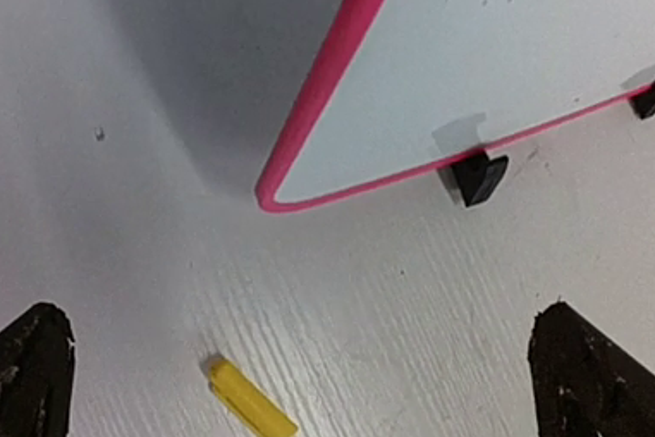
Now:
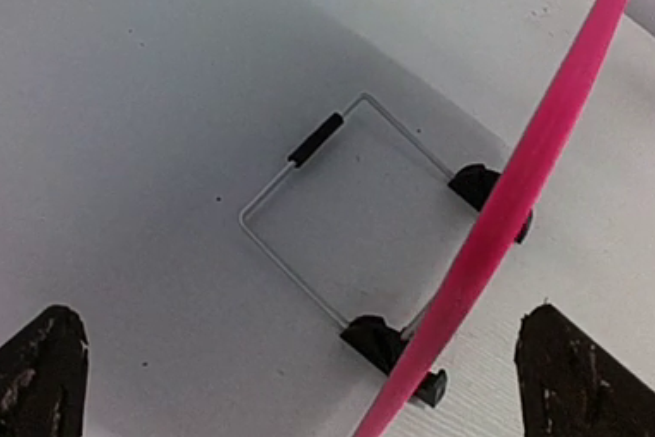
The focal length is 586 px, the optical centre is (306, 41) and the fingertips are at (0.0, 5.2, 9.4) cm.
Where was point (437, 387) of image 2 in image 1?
[486, 179]
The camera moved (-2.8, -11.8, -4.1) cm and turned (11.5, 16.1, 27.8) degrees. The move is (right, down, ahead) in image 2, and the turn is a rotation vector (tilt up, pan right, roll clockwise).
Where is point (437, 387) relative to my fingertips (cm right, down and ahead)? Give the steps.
Same point in image 1: (486, 179)
Lens distortion: too large to triangulate
Depth by eye ≈ 29.9 cm
Right of the camera ≈ 7.7 cm
Down from the camera ≈ 20.5 cm
From the fingertips = (right, down, depth) - fingertips = (7.7, 20.5, 29.9) - (0.0, 5.2, 9.4) = (7.7, 15.3, 20.5) cm
Between the fingers? no
